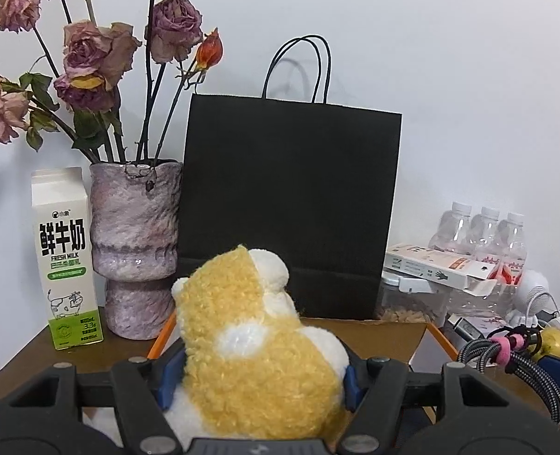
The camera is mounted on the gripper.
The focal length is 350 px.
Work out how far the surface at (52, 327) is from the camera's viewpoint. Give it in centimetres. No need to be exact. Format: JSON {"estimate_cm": 36}
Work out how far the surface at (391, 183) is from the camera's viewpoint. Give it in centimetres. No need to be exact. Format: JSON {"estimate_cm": 39}
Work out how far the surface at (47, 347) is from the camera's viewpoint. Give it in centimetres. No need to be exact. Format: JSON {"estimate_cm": 37}
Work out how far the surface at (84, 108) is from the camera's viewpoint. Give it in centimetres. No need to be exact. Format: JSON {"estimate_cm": 31}
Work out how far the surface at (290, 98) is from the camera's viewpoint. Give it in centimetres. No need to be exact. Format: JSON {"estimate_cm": 49}
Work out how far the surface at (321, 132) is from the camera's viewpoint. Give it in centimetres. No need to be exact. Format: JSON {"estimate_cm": 39}
